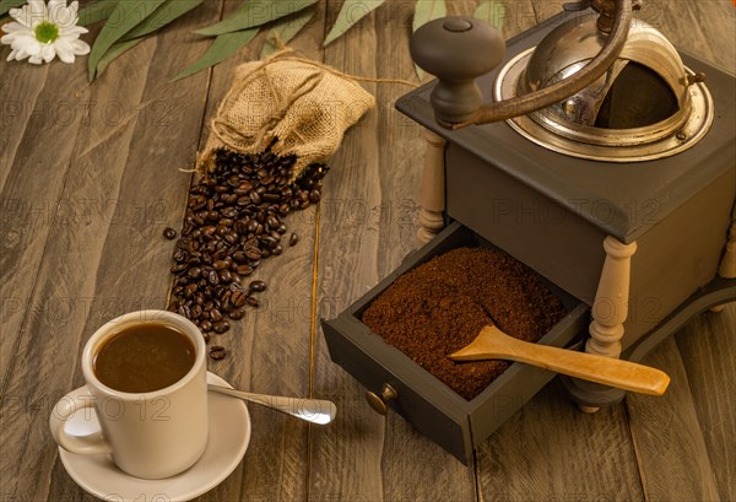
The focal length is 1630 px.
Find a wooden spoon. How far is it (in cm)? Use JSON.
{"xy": [566, 362], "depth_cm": 82.6}
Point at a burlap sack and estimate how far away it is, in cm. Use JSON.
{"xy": [286, 111], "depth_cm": 104.4}
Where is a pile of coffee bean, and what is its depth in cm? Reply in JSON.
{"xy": [234, 233], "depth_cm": 98.9}
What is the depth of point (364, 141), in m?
1.069
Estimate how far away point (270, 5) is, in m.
1.171
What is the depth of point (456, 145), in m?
0.864
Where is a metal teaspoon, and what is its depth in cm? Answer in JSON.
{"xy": [287, 404], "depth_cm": 86.4}
